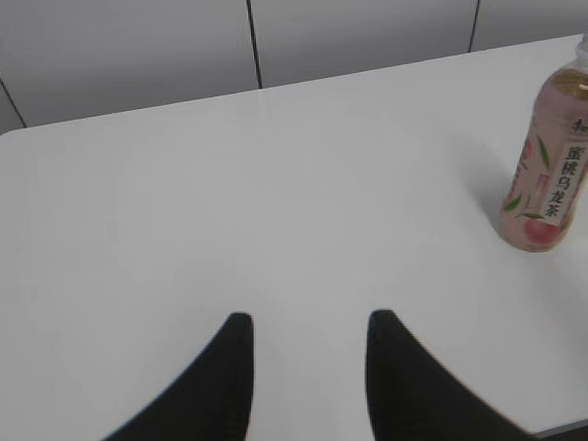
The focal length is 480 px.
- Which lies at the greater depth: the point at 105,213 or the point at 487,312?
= point at 105,213
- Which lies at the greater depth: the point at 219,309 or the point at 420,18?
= point at 420,18
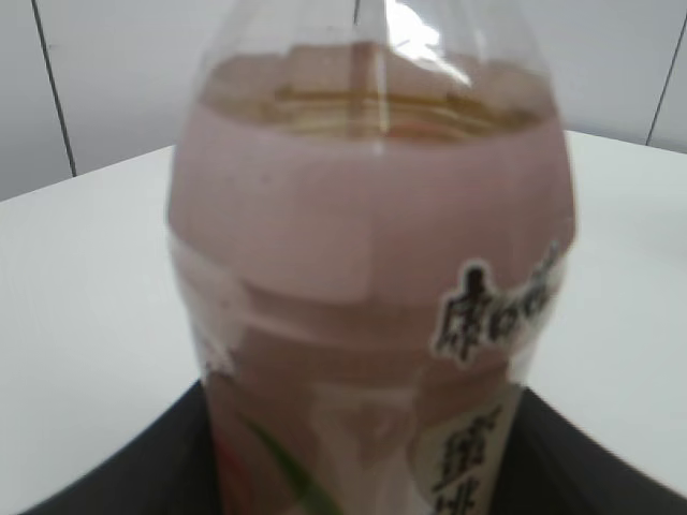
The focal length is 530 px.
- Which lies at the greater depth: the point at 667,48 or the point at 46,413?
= point at 667,48
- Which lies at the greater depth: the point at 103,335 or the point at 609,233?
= point at 609,233
